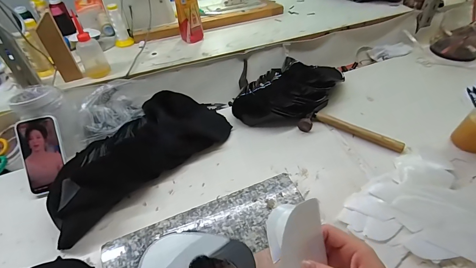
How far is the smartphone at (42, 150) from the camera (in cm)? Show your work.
Opposite edges: (26, 119), (46, 193)
Physical span parallel to the image plane ≈ 16.8 cm
Span in pixels = √((46 - 26)² + (193 - 119)²) = 77 px
Focal length ≈ 270 px
Depth = focal length · physical span / span in pixels = 270 · 16.8 / 77 = 58.9 cm
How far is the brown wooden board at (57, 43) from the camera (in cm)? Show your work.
Opposite edges: (41, 18), (73, 80)
Physical span parallel to the image plane ≈ 17.8 cm
Span in pixels = √((73 - 41)² + (80 - 18)²) = 70 px
Depth = focal length · physical span / span in pixels = 270 · 17.8 / 70 = 68.7 cm
